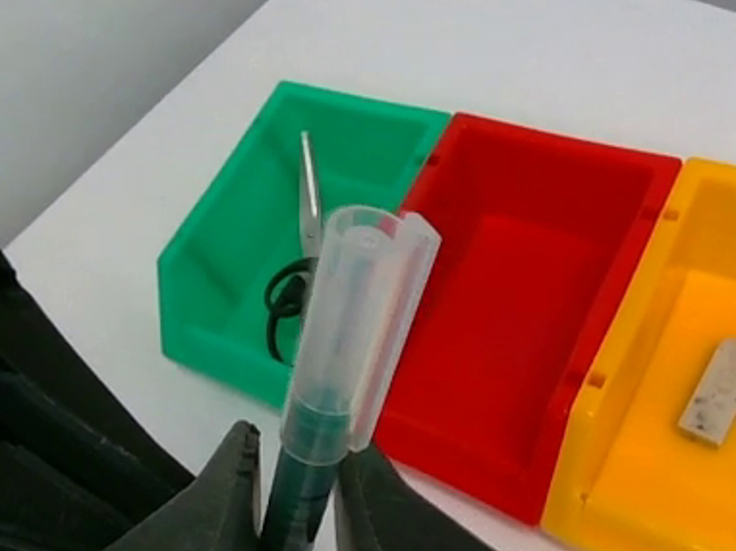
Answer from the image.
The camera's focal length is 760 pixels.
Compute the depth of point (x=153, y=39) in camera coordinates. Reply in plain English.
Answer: Approximately 70.9cm.
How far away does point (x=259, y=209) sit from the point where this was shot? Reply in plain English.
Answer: Roughly 48.1cm.
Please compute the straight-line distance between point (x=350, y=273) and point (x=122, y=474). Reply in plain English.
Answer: That's roughly 6.3cm.
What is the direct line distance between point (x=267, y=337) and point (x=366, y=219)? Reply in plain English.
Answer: Looks like 36.9cm.
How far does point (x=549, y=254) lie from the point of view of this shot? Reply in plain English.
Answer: I'd estimate 44.7cm.
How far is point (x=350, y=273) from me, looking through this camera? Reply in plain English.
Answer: 10.0cm, roughly.
